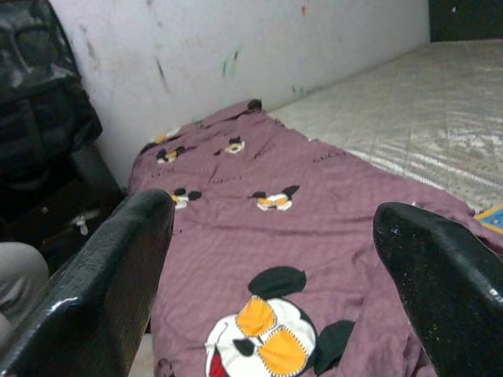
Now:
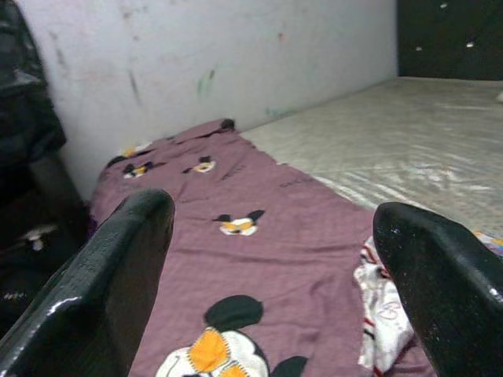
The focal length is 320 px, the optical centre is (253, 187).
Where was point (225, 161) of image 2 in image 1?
[255, 141]
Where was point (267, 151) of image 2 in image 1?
[297, 129]
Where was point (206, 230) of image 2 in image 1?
[242, 207]
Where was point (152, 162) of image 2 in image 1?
[184, 147]
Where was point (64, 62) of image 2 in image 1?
[95, 54]
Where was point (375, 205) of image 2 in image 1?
[413, 174]
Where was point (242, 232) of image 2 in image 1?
[278, 207]
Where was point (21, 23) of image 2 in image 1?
[54, 19]
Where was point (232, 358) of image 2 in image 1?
[279, 323]
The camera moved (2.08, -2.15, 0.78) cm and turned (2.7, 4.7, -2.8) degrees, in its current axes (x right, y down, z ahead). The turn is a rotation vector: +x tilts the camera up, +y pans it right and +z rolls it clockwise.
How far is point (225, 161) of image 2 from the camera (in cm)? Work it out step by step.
Same point in image 1: (255, 141)
Lens distortion: small
With the camera's turn undone = (255, 141) rotated by (-2.7, -4.7, 2.8) degrees = (231, 156)
Shift in x = 231 - 225 = 6 px, too small to triangulate
Depth by eye: about 117.5 cm
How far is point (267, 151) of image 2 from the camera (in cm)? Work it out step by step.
Same point in image 1: (297, 129)
Lens distortion: small
With the camera's turn undone = (297, 129) rotated by (-2.7, -4.7, 2.8) degrees = (273, 146)
Shift in x = 273 - 267 = 6 px, too small to triangulate
Depth by eye: about 126.4 cm
